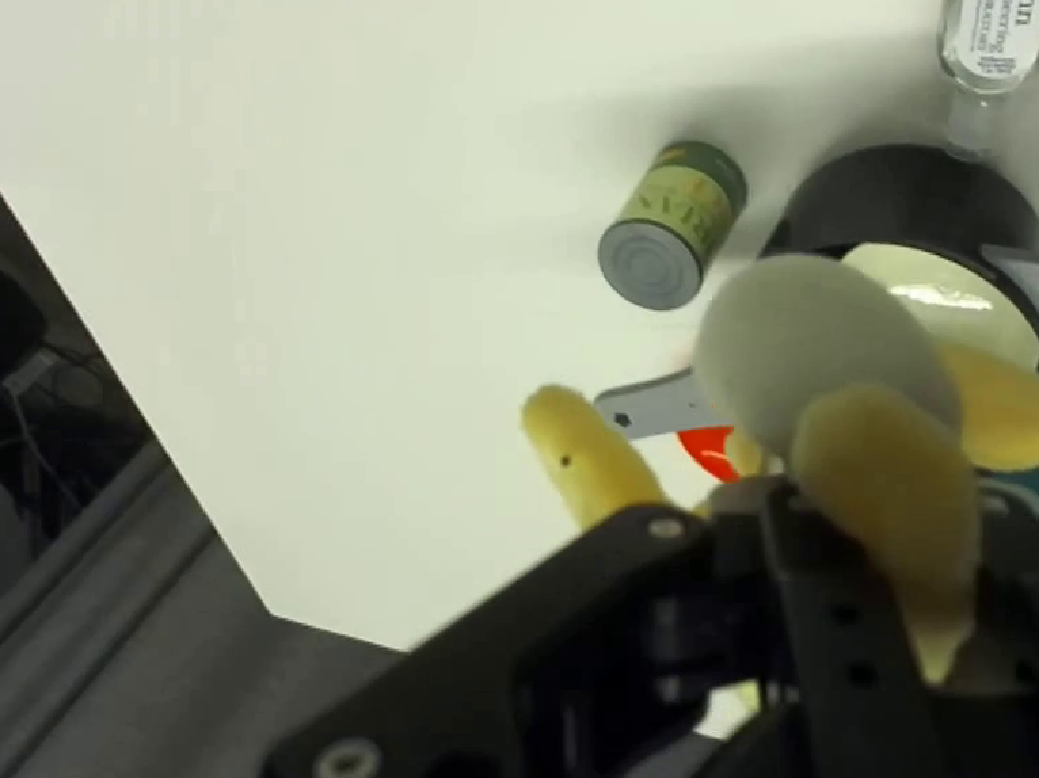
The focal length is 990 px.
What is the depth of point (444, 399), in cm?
59.2
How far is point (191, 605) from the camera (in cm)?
162.4
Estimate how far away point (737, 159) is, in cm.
40.6
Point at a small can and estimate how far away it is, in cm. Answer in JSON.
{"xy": [674, 224], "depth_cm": 37.2}
